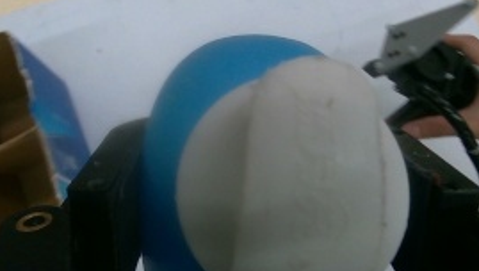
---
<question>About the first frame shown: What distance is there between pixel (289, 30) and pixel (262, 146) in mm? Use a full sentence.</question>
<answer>The distance from pixel (289, 30) to pixel (262, 146) is 502 millimeters.</answer>
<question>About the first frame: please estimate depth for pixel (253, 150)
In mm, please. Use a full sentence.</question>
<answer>Pixel (253, 150) has a depth from the camera of 61 millimeters.</answer>
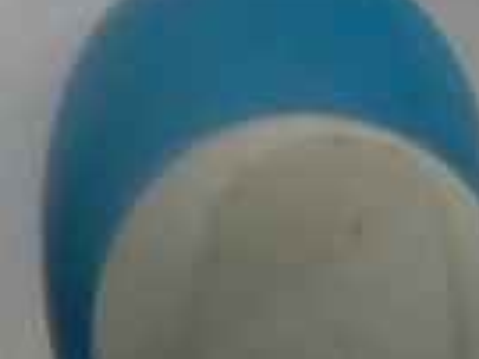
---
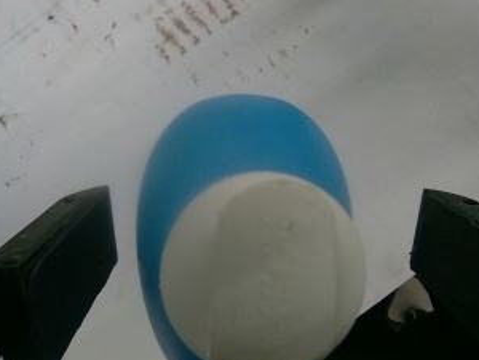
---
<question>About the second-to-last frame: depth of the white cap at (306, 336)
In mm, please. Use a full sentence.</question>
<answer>The estimated depth of the white cap at (306, 336) from the camera is 51 millimeters.</answer>
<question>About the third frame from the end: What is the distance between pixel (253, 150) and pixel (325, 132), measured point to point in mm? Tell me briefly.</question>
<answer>Straight-line distance, pixel (253, 150) to pixel (325, 132): 11 millimeters.</answer>
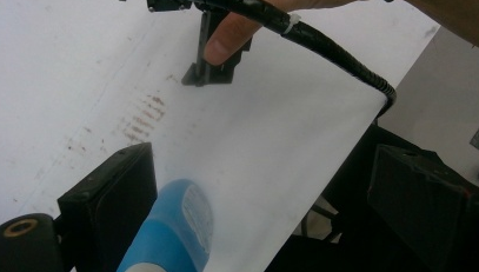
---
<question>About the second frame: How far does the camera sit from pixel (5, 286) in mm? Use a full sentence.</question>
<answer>The range from the camera to pixel (5, 286) is 248 millimeters.</answer>
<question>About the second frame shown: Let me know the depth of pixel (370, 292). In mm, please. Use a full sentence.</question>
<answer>The z-distance from the camera to pixel (370, 292) is 50 millimeters.</answer>
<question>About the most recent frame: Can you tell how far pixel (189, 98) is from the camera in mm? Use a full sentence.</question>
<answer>Pixel (189, 98) has a depth from the camera of 322 millimeters.</answer>
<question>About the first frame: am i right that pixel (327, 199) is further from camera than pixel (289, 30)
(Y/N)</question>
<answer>N.</answer>
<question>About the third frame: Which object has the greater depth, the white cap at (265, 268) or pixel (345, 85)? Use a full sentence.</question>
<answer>For the white cap at (265, 268) versus pixel (345, 85), the deeper object is pixel (345, 85).</answer>
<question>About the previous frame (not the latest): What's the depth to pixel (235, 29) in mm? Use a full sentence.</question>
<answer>The picture puts pixel (235, 29) at a depth of 237 millimeters.</answer>
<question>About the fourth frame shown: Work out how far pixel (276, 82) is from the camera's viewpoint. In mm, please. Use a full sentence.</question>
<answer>Measured from the camera, pixel (276, 82) is 326 millimeters away.</answer>
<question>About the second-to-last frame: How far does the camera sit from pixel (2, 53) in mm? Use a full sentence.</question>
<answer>The range from the camera to pixel (2, 53) is 225 millimeters.</answer>
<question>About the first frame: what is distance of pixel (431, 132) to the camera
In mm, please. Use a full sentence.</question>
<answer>The estimated depth of pixel (431, 132) from the camera is 365 millimeters.</answer>
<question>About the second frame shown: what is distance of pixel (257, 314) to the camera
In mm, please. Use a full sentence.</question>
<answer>As far as I can tell, pixel (257, 314) is 51 millimeters from the camera.</answer>
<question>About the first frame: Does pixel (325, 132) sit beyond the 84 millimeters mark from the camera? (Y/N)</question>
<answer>N.</answer>
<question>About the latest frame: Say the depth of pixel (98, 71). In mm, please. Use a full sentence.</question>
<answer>From the lens, pixel (98, 71) is about 315 millimeters away.</answer>
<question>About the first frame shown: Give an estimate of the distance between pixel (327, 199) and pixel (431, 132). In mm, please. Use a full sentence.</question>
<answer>The distance of pixel (327, 199) from pixel (431, 132) is about 345 millimeters.</answer>
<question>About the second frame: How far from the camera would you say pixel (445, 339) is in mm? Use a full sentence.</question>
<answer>In camera coordinates, pixel (445, 339) has a depth of 51 millimeters.</answer>
